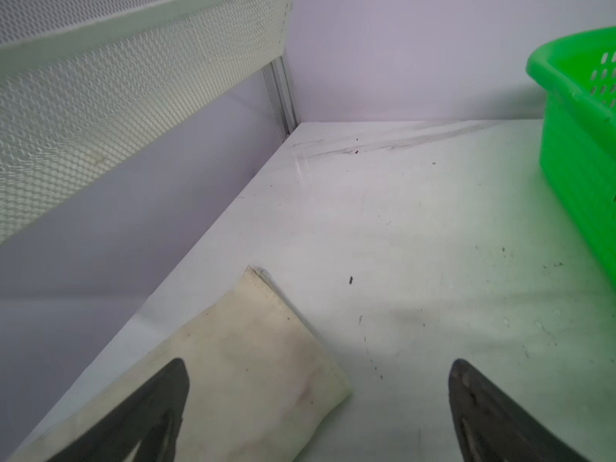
- please estimate depth for the spot at pixel x=64, y=319
Answer in millimeters.
= 241
- between the spot at pixel x=134, y=198 and the spot at pixel x=119, y=64 which is further from camera
= spot at pixel x=134, y=198
- Give me the range from the camera to the spot at pixel x=243, y=234. Answer in millimeters.
= 297
- Tell me how far into the scene the spot at pixel x=51, y=64 sits, measured from the camera. Answer in millimeters.
= 101
- What depth would a depth sensor at the camera report for the spot at pixel x=28, y=221? Answer in millimeters.
= 121
- Estimate the true distance between the spot at pixel x=119, y=64 and the spot at pixel x=243, y=234. Answer in millimeters.
= 191
- Please report the distance between the lens and the spot at pixel x=409, y=297. Answer in millimeters.
= 189
